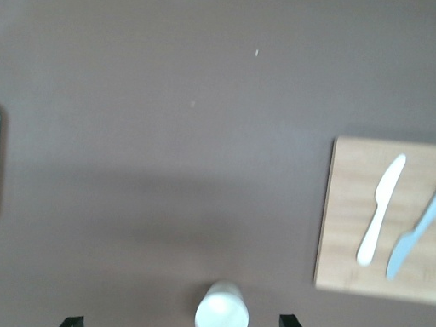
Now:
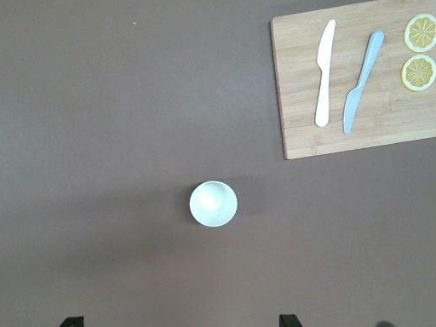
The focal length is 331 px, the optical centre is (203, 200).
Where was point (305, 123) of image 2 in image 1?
[345, 253]
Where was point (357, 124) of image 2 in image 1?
[403, 271]
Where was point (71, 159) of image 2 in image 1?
[90, 219]
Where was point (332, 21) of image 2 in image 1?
[402, 157]
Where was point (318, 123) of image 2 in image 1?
[359, 258]
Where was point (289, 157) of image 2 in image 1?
[317, 283]
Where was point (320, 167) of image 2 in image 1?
[349, 303]
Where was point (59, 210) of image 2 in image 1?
[63, 266]
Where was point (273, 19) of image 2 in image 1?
[339, 137]
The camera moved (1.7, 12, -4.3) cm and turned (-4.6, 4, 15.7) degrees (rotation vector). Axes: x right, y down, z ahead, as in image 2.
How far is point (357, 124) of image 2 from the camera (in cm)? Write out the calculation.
In image 1: (403, 271)
Lens distortion: small
Without the rotation = (403, 271) rotated by (4.6, -4, -15.7) degrees = (379, 191)
Disparity in y = 191 − 124 = 67 px
Pixels from centre = 191 − 200 = -9 px
Depth = (focal length × move down − pixels from centre × move ahead) ÷ disparity = (331 × 12 − (-9) × (-4.3)) ÷ 67 = (3972 − 38.7) ÷ 67 = 3933.3 ÷ 67 = 58.7 cm
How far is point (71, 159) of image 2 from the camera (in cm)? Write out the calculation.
In image 1: (90, 219)
Lens distortion: small
Without the rotation = (90, 219) rotated by (4.6, -4, -15.7) degrees = (70, 227)
Disparity in y = 227 − 159 = 68 px
Pixels from centre = 227 − 200 = 27 px
Depth = (focal length × move down − pixels from centre × move ahead) ÷ disparity = (331 × 12 − 27 × (-4.3)) ÷ 68 = (3972 − (-116.1)) ÷ 68 = 4088.1 ÷ 68 = 60.1 cm
